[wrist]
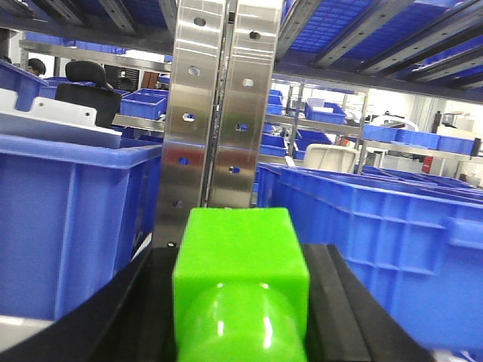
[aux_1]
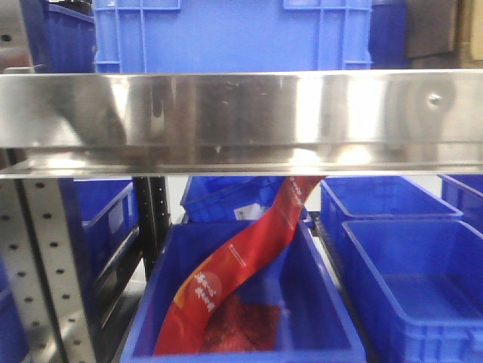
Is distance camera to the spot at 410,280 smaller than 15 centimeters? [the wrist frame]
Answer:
nope
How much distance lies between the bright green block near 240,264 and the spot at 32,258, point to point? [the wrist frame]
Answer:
about 28.4 centimeters
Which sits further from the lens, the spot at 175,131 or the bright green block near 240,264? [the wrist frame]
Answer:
the spot at 175,131
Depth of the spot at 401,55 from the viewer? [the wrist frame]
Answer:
about 89.2 centimeters
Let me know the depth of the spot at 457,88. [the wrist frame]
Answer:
about 113.9 centimeters
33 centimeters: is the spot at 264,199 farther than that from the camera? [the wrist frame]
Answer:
yep
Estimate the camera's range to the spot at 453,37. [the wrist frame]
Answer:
about 79.8 centimeters
